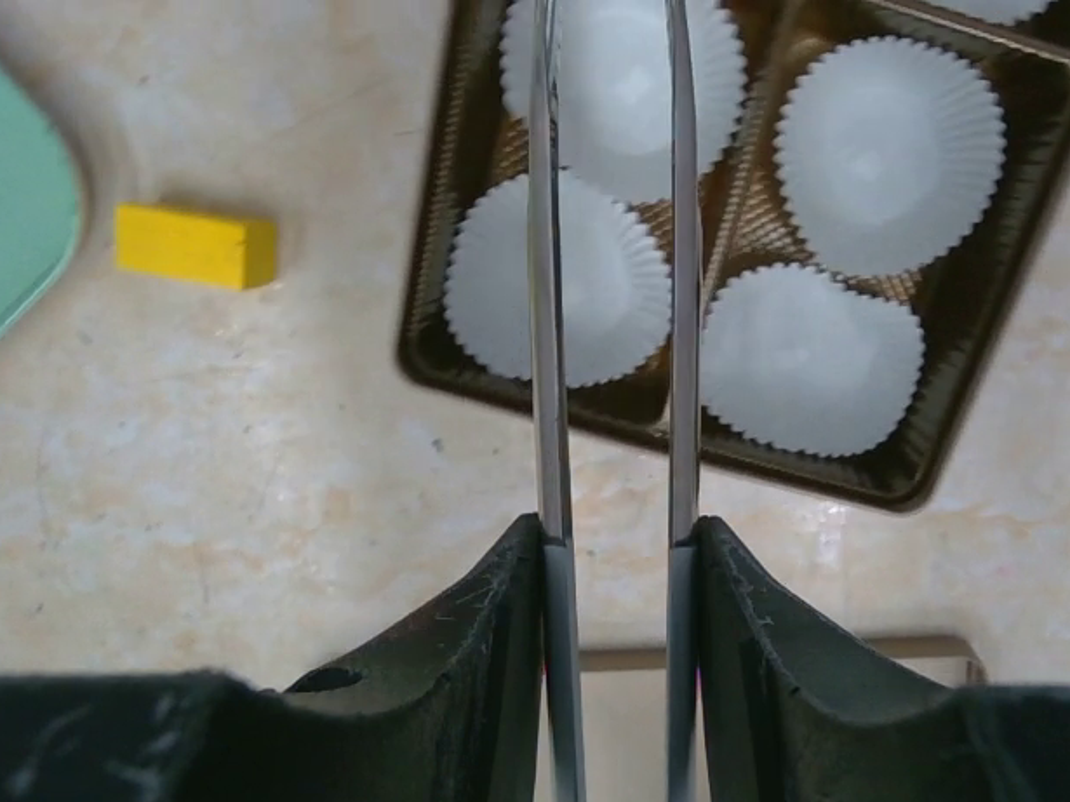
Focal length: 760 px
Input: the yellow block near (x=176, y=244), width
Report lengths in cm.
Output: 2.5 cm
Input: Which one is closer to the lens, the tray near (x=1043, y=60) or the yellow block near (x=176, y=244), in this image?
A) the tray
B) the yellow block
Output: A
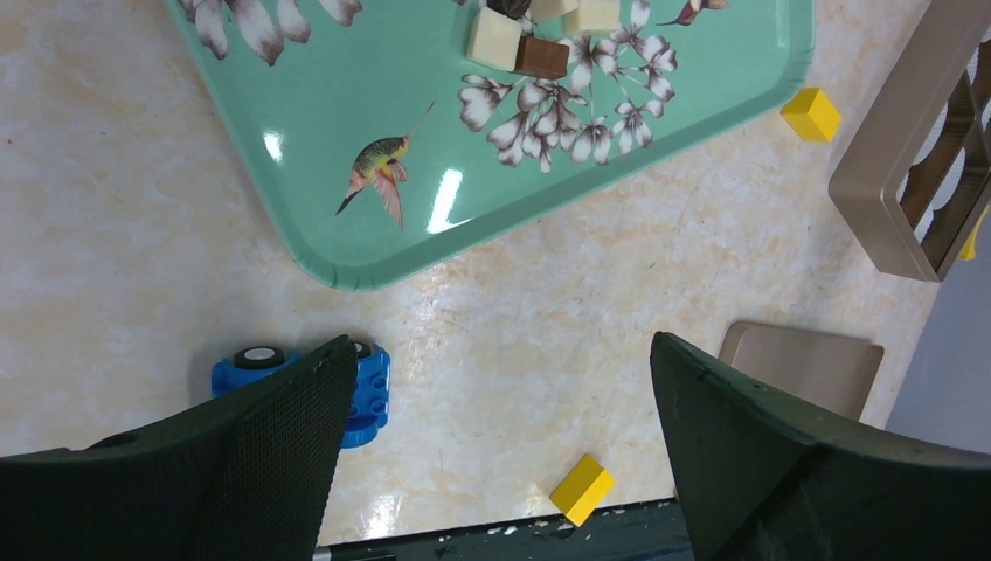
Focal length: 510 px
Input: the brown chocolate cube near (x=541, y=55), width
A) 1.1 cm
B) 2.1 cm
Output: B
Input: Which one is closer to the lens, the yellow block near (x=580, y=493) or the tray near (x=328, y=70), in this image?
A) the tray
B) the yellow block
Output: A
